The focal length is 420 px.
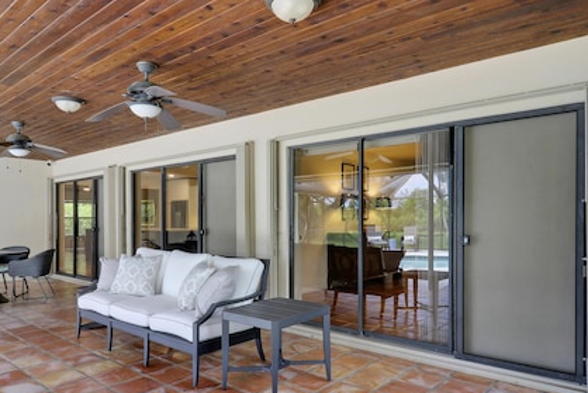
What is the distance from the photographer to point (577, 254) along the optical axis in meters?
3.17

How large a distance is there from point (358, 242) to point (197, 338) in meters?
2.08

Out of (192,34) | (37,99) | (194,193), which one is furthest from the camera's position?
(194,193)

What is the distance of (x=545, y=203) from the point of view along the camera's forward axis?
334cm

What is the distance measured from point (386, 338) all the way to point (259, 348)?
1218mm

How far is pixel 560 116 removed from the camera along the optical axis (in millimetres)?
3311

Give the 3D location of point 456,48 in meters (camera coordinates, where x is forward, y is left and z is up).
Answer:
(3.32, -1.18, 1.07)

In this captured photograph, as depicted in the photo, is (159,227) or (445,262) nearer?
(445,262)

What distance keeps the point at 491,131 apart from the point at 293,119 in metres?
2.03

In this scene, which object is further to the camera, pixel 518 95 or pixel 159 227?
pixel 159 227

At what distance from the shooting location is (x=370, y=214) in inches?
179

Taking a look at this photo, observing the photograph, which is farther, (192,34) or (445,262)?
(445,262)

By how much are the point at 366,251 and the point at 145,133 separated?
144 inches

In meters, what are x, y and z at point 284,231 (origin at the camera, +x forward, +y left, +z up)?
(4.86, 0.12, -0.41)

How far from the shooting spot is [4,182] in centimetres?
799

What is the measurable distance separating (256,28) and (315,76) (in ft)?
3.47

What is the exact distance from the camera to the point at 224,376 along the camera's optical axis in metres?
3.00

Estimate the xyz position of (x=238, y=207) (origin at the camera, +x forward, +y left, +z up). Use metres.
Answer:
(5.07, 0.68, -0.15)

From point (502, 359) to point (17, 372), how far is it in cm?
390

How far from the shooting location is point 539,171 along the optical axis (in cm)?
337

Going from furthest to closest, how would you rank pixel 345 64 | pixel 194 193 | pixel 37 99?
pixel 194 193 > pixel 37 99 > pixel 345 64

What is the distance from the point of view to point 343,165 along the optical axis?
15.4 feet

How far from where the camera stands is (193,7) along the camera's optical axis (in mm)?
2592
